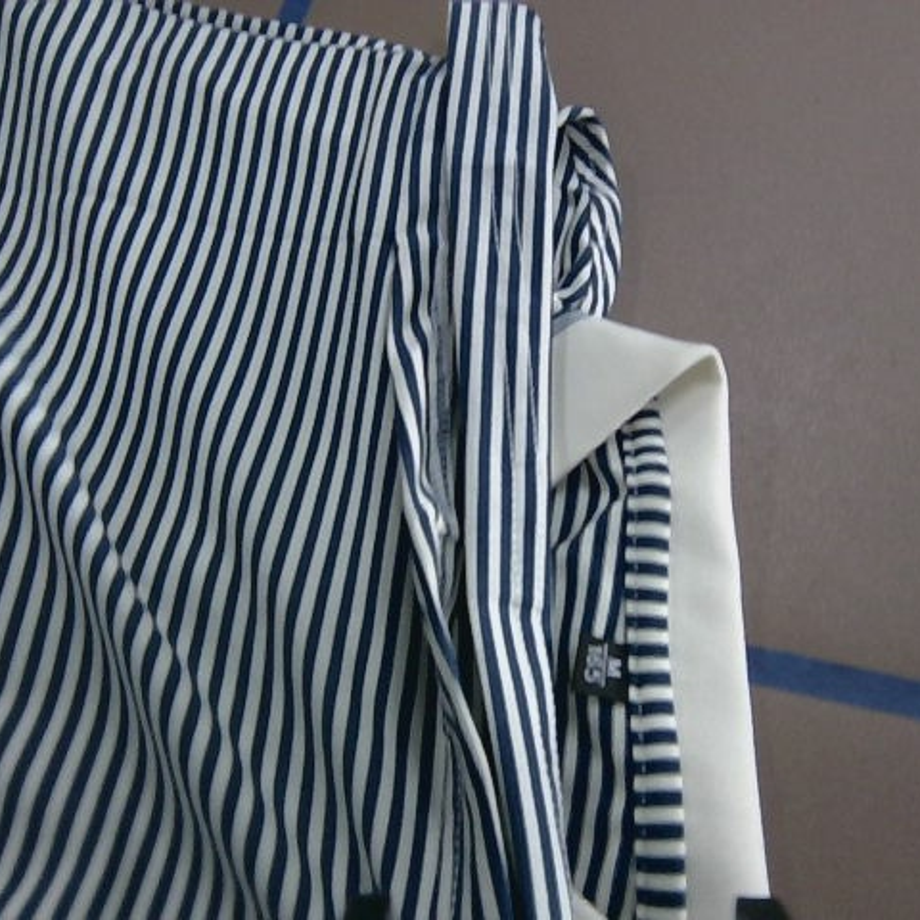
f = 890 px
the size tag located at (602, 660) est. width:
1.2 cm
